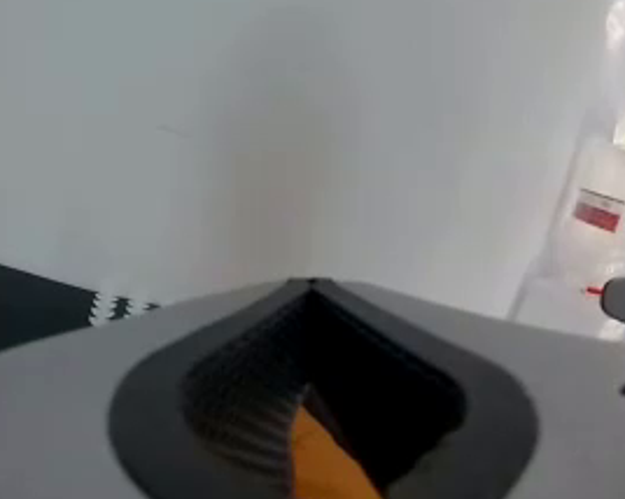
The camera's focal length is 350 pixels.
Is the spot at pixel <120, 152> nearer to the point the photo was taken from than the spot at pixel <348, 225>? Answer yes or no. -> yes
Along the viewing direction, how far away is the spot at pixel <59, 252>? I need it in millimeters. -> 626
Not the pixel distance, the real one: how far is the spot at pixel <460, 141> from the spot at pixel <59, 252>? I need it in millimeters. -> 939
